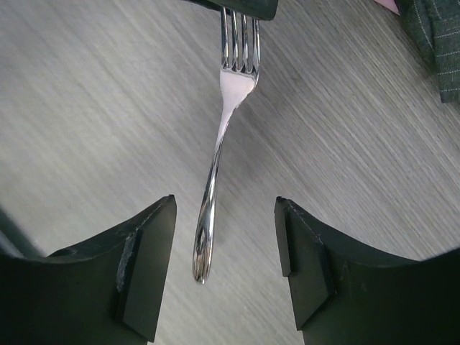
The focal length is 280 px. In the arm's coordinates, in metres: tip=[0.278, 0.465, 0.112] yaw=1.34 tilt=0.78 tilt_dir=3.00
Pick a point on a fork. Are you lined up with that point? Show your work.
Fork: at (238, 75)
Spot straight below the gripper: (236, 183)
Offset right in the image ≈ 0.006 m
Offset up in the image ≈ 0.072 m
Image right, in the arm's axes = (cos(yaw), sin(yaw)) = (cos(1.34), sin(1.34)) = (0.229, 0.973)
Image up, in the arm's axes = (-sin(yaw), cos(yaw)) = (-0.973, 0.229)
Move = offset right · image right + offset up · image up = 0.006 · (0.229, 0.973) + 0.072 · (-0.973, 0.229) = (-0.069, 0.022) m
New position = tip + move = (0.278, 0.465) + (-0.069, 0.022) = (0.209, 0.487) m
Length of the move = √((-0.069)² + 0.022²) = 0.072 m
Lined up (within 0.02 m)? 0.072 ≥ 0.02, so no
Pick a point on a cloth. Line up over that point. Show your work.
Cloth: at (430, 21)
Spot straight below the gripper: (236, 183)
Offset right in the image ≈ 0.121 m
Offset up in the image ≈ 0.109 m
Image right, in the arm's axes = (cos(yaw), sin(yaw)) = (cos(1.34), sin(1.34)) = (0.229, 0.973)
Image up, in the arm's axes = (-sin(yaw), cos(yaw)) = (-0.973, 0.229)
Move = offset right · image right + offset up · image up = 0.121 · (0.229, 0.973) + 0.109 · (-0.973, 0.229) = (-0.078, 0.143) m
New position = tip + move = (0.278, 0.465) + (-0.078, 0.143) = (0.200, 0.608) m
Length of the move = √((-0.078)² + 0.143²) = 0.163 m
Lined up to begin with (within 0.02 m)? 0.163 ≥ 0.02, so no
